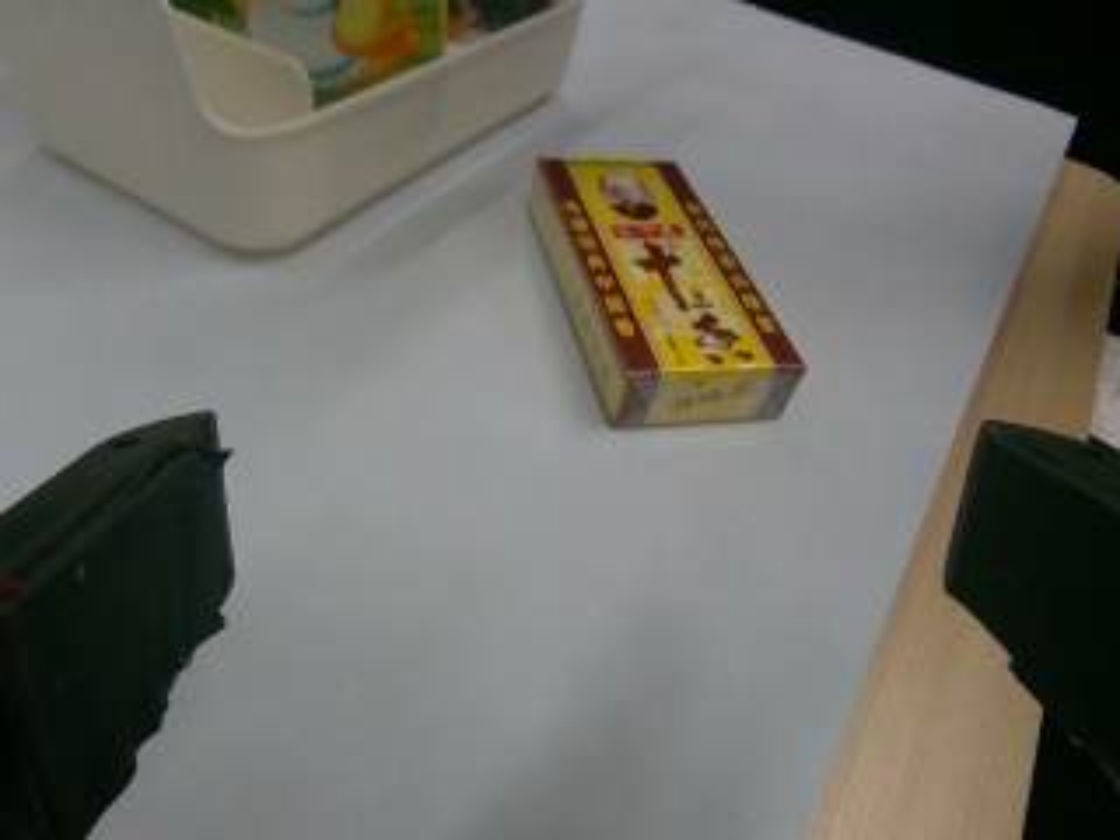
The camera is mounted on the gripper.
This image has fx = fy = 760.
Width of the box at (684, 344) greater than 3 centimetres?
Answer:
yes
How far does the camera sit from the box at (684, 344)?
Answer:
~22.5 centimetres
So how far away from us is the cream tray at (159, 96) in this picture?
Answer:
~22.0 centimetres
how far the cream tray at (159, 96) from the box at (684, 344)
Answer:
~17.0 centimetres
